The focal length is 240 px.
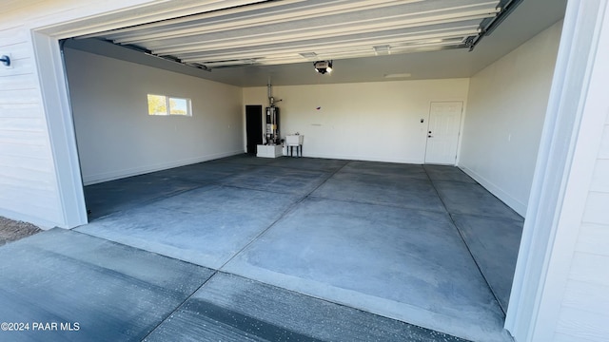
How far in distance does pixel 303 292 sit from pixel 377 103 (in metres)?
7.60

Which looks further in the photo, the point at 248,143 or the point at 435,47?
the point at 248,143

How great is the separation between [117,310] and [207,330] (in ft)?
2.44

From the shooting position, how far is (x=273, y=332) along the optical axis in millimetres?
1592

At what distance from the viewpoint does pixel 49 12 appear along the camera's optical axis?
2584mm

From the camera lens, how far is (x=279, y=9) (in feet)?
8.99

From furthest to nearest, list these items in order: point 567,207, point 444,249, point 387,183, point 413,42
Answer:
point 387,183, point 413,42, point 444,249, point 567,207

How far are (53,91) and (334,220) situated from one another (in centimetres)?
381

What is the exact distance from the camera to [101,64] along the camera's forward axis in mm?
5230

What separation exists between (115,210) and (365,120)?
7.43 meters

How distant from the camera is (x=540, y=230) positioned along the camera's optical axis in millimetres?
1382

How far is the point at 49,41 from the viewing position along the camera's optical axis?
2826 mm

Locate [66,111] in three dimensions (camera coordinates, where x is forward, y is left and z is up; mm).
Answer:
(2973, 2921, 729)

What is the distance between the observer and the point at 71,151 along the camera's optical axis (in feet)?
10.1

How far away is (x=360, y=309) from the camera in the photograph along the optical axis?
5.93ft

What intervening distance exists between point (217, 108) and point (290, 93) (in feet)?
9.12

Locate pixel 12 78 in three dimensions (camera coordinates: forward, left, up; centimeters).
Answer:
(295, 355, 113)

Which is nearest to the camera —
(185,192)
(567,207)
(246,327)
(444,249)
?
(567,207)

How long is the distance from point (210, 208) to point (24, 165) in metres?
2.39

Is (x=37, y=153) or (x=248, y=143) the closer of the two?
(x=37, y=153)

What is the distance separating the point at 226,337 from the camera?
5.09 feet

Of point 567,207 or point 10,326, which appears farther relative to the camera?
point 10,326

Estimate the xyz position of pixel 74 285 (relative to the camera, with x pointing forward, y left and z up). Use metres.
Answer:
(2.04, 1.94, -0.97)
